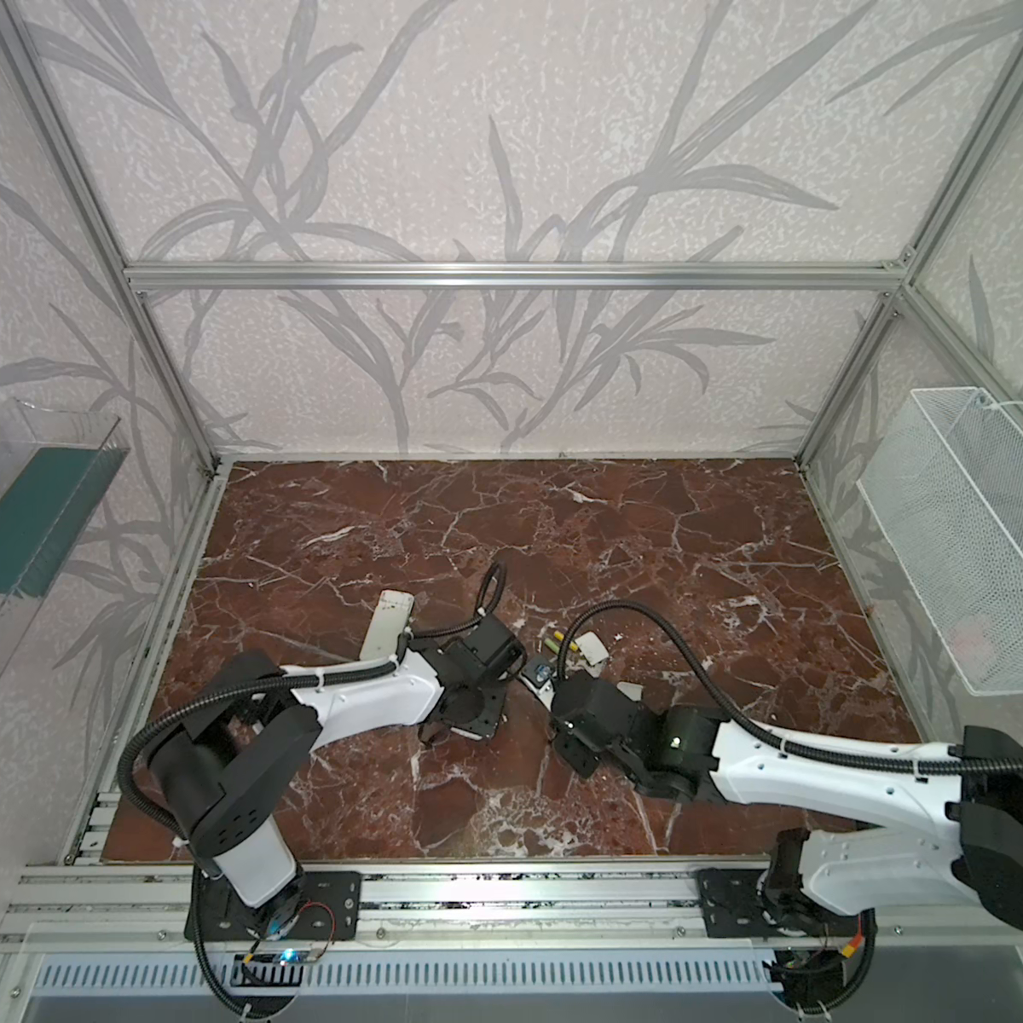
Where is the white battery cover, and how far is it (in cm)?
(590, 645), 98.5 cm
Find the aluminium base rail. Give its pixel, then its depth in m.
(49, 907), 0.769 m
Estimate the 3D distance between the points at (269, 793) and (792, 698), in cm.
77.7
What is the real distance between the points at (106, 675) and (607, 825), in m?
0.770
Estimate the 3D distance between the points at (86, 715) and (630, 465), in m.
1.012
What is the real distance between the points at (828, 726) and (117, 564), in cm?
110.8
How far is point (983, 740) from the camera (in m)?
0.457
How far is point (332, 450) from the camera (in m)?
1.284
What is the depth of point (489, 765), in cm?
87.0
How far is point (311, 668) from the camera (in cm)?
52.9
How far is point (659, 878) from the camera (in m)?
0.790
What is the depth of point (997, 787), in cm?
48.5
